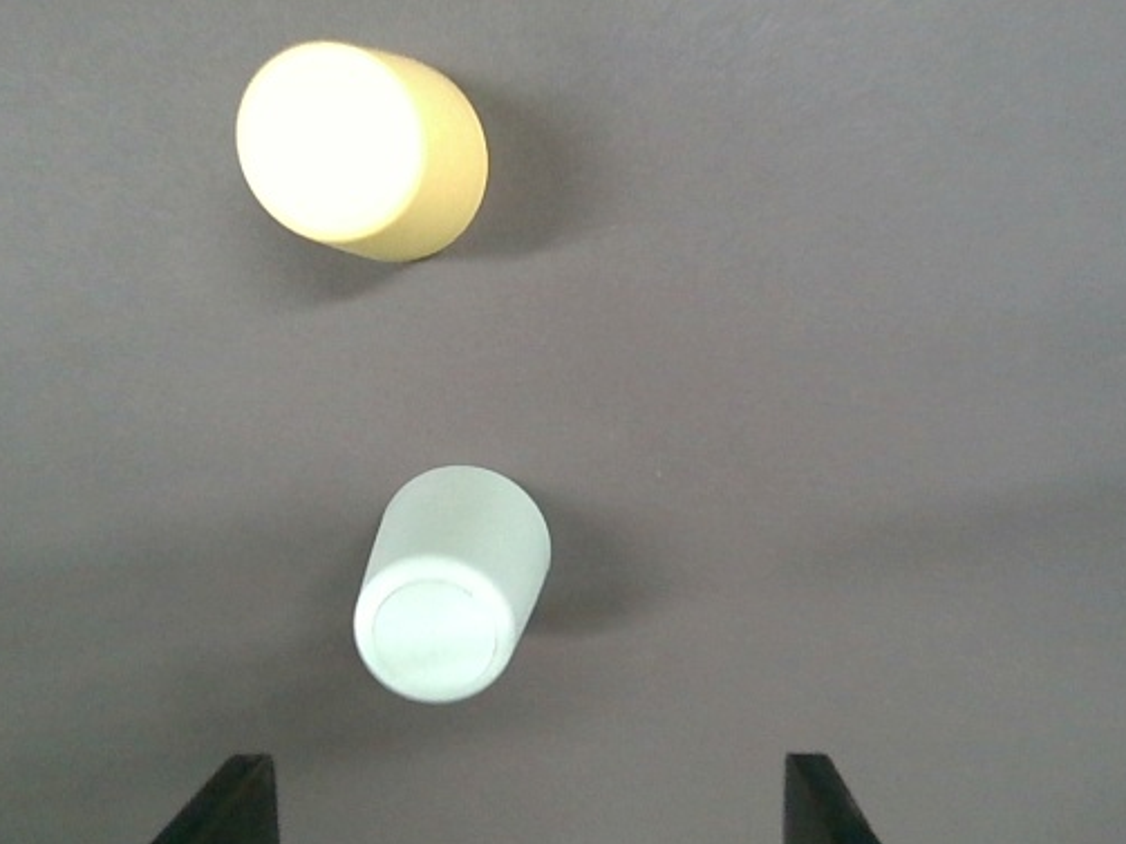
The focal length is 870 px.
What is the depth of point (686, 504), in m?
0.376
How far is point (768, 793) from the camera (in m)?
0.418
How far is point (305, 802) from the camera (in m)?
0.417
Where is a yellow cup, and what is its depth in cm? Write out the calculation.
Position in the image: (363, 151)
Edges: (334, 247), (389, 54)
Apparent span = √((389 - 334)² + (247 - 54)²) = 201 px
Physical span ≈ 5.9 cm
Distance = focal length · physical span / apparent span = 870 · 5.9 / 201 = 25.5 cm
